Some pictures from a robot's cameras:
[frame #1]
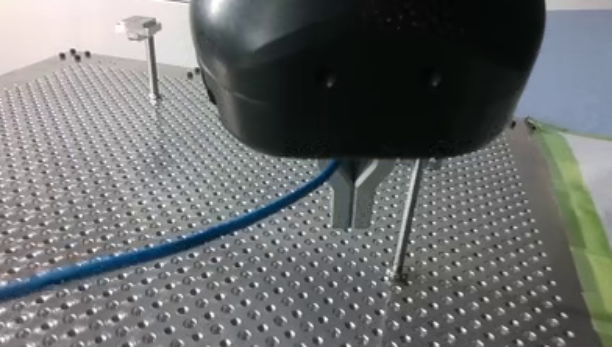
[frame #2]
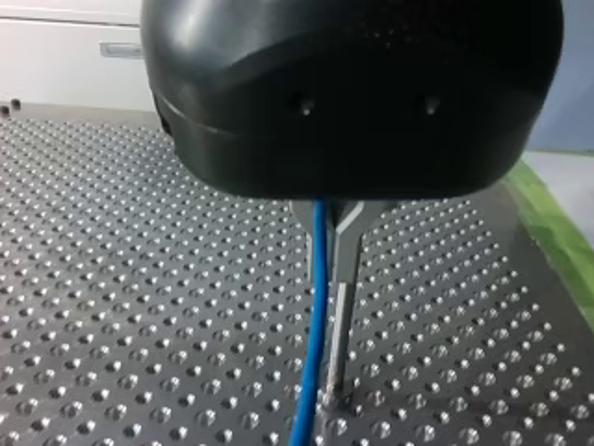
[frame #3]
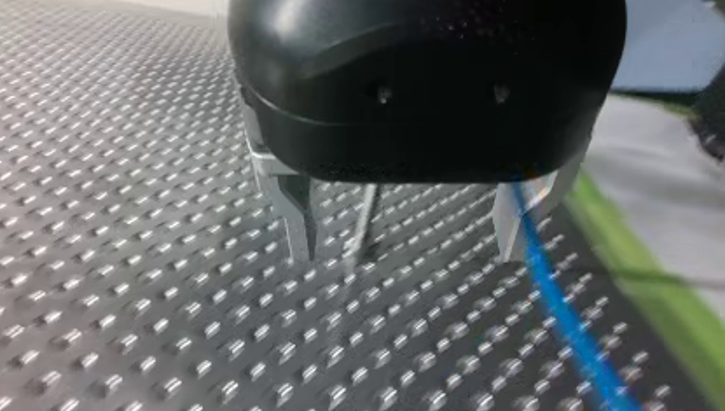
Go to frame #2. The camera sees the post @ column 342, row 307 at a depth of 25 centimeters.
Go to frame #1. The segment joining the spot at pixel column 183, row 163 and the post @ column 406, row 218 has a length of 28 centimeters.
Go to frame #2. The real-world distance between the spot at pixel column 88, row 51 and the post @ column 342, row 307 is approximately 101 centimeters.
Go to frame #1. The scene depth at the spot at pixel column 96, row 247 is 40 centimeters.
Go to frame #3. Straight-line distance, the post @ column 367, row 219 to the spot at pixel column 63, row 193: 16 centimeters.
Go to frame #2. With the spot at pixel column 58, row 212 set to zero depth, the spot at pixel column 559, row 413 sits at -15 centimeters.
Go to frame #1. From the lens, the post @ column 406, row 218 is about 37 centimeters away.
